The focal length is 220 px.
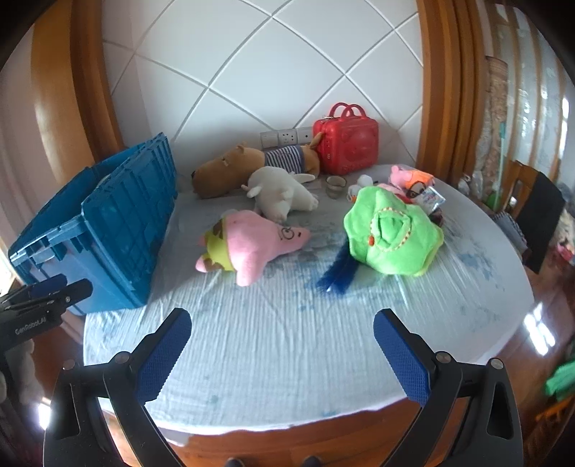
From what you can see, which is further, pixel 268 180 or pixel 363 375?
pixel 268 180

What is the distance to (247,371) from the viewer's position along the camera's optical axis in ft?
1.152

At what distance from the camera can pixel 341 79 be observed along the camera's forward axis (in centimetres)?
77.0

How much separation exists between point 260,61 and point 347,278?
89.1 centimetres

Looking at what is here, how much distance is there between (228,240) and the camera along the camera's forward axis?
1.535ft

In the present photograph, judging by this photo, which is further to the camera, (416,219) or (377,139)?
(377,139)

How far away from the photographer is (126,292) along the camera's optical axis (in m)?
0.420

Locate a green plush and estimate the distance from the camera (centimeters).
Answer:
(391,230), 44.0 centimeters

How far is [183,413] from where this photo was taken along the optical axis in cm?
28.5

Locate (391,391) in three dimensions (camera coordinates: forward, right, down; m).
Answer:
(0.287, 0.188, 0.253)

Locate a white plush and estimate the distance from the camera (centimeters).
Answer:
(280, 189), 64.3 centimeters

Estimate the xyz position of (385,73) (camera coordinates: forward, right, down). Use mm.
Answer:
(747, 500, -835)

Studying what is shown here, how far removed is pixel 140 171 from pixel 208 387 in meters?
0.518

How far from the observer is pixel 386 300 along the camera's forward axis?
16.92 inches

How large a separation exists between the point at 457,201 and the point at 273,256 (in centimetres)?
78.1

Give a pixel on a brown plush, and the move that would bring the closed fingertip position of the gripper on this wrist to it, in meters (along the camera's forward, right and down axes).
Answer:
(243, 165), offset (0.619, -0.142, -0.321)

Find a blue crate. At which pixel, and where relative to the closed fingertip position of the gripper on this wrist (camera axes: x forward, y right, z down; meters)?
(107, 223), offset (0.181, -0.323, -0.076)

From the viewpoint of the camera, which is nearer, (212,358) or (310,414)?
(310,414)

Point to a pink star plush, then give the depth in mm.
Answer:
(251, 240), 468 mm

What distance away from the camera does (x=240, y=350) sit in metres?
0.383

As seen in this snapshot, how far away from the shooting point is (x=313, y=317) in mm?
424

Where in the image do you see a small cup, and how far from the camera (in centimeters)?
(336, 184), 75.5 centimeters

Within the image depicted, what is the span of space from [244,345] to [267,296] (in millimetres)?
122
